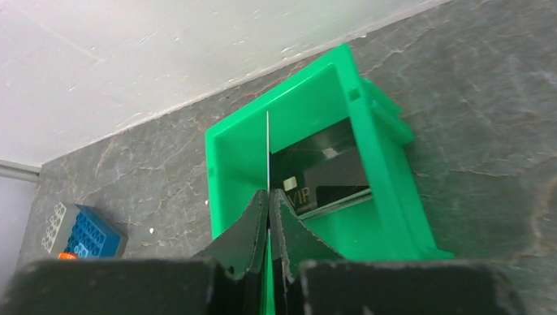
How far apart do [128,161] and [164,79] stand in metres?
0.16

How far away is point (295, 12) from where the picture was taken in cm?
27.4

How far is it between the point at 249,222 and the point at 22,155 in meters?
0.77

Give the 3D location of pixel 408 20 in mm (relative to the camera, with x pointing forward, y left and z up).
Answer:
(264, -98, 103)

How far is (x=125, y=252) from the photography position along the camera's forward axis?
428 millimetres

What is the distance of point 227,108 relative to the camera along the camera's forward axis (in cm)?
37.4

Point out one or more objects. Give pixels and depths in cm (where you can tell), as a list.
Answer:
- bin (231, 163): 24.5 cm
- thin dark credit card (267, 147)

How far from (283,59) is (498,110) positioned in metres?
0.19

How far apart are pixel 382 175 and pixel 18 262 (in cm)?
77.2

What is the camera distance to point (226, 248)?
8.4 centimetres

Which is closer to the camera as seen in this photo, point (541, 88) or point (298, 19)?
point (541, 88)

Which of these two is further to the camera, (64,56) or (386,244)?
(64,56)

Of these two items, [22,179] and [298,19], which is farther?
[22,179]

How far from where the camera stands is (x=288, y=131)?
0.831 ft

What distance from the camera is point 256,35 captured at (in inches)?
11.93

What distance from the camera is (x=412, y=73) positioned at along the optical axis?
0.25 meters

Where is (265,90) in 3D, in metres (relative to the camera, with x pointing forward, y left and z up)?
(0.343, 0.013, 0.066)

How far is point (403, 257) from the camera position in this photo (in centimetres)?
14.6
